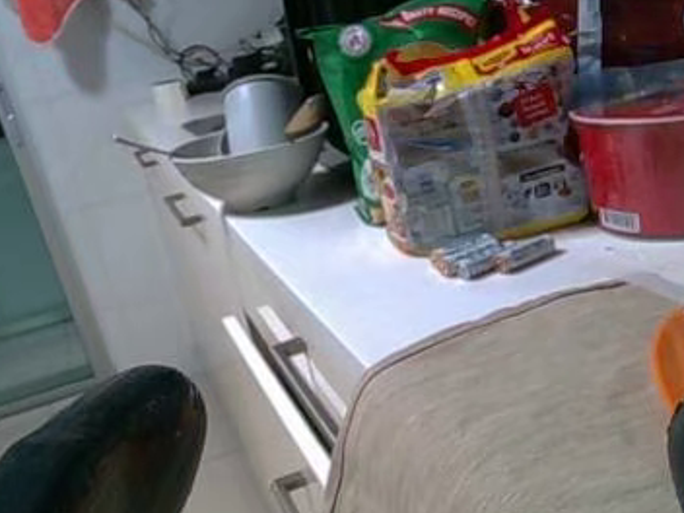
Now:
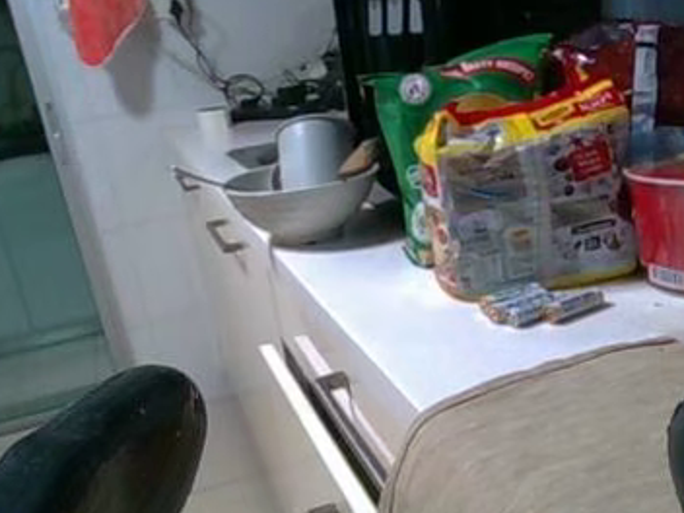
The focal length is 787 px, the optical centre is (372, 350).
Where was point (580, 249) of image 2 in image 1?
[530, 197]
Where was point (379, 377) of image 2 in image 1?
[328, 337]
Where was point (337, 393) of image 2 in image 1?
[295, 359]
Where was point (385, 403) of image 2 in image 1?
[336, 363]
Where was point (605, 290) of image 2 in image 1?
[556, 237]
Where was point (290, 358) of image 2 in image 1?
[253, 329]
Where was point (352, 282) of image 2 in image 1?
[305, 246]
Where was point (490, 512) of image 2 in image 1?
[435, 464]
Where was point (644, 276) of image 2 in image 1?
[595, 222]
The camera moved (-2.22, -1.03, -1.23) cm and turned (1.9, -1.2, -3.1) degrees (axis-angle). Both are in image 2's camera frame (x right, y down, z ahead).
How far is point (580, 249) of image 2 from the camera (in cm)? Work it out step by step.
Same point in image 1: (530, 197)
Lens distortion: small
With the camera's turn undone = (530, 197) rotated by (-1.9, 1.2, 3.1) degrees = (554, 232)
Shift in x = 554 - 580 = -26 px
Pixels from centre = 554 - 372 = 182 px
Depth = (focal length * move right - pixels from centre * move ahead) / shift = (787 * (-2.22) - 182 * (-1.23)) / (-26) = (-1747.14 - (-223.86)) / (-26) = -1523.28 / (-26) = 58.6 cm
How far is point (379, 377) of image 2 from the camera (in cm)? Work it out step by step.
Same point in image 1: (328, 337)
Lens distortion: small
With the camera's turn undone = (328, 337) rotated by (-1.9, 1.2, 3.1) degrees = (345, 361)
Shift in x = 345 - 379 = -34 px
Pixels from centre = 345 - 372 = -27 px
Depth = (focal length * move right - pixels from centre * move ahead) / shift = (787 * (-2.22) - (-27) * (-1.23)) / (-34) = (-1747.14 - 33.21) / (-34) = -1780.35 / (-34) = 52.4 cm
